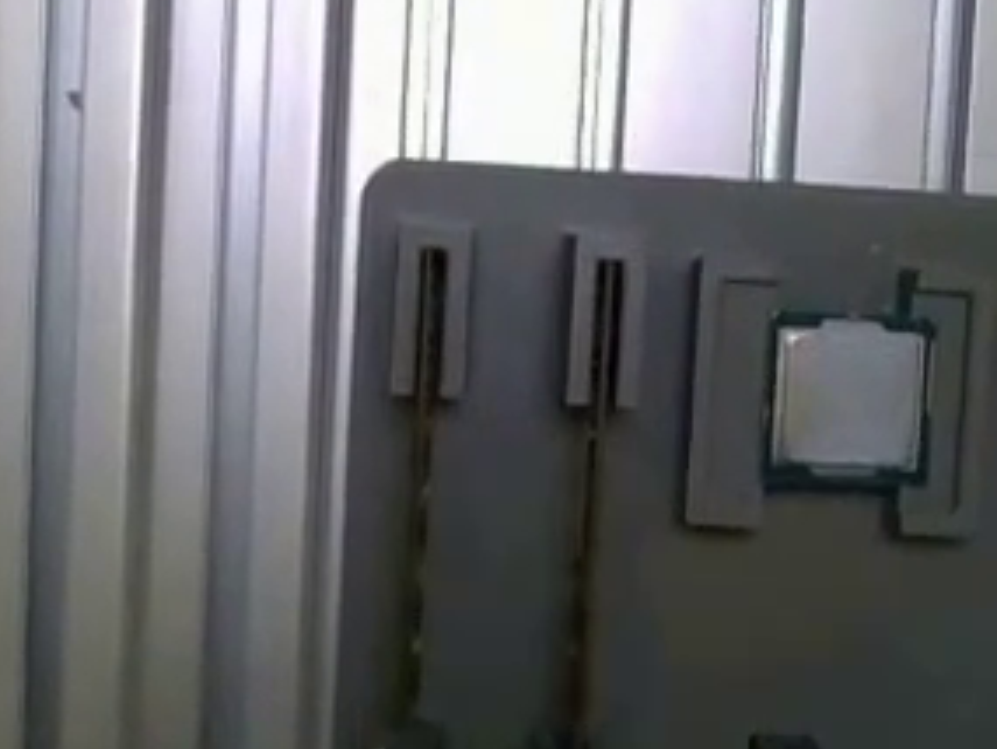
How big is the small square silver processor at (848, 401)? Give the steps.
Real size: about 3.4 cm
Edge pixels: (843, 481), (854, 320)
Apparent size = sqrt((854 - 843)^2 + (481 - 320)^2) = 161 px
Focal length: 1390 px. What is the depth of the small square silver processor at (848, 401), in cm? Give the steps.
Depth = focal length * real size / apparent size = 1390 * 3.4 / 161 = 29.4 cm
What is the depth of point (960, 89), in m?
0.313
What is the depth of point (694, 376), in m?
0.295
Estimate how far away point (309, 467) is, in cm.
30.8
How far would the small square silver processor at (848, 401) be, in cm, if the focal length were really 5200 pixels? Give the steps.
Depth = focal length * real size / apparent size = 5200 * 3.4 / 161 = 109.8 cm
